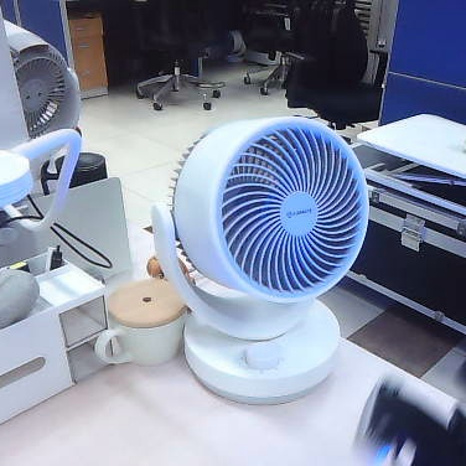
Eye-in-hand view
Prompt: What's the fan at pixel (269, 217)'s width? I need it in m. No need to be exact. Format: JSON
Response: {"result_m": 0.2}

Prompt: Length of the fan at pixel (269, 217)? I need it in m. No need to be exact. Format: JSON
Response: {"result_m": 0.3}

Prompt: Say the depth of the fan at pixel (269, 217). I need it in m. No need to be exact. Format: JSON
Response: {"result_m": 0.6}

